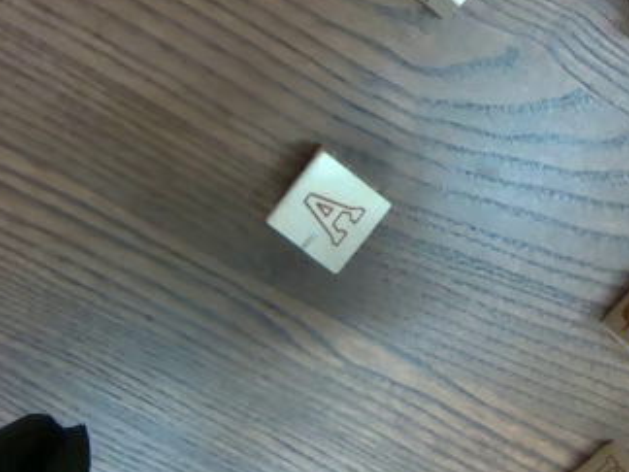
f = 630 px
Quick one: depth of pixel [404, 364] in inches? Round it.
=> around 10 inches
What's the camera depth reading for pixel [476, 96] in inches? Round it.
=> around 9 inches
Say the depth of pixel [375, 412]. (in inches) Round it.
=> around 10 inches
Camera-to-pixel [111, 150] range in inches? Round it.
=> around 9 inches
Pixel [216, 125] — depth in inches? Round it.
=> around 9 inches
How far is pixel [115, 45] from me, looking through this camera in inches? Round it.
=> around 9 inches
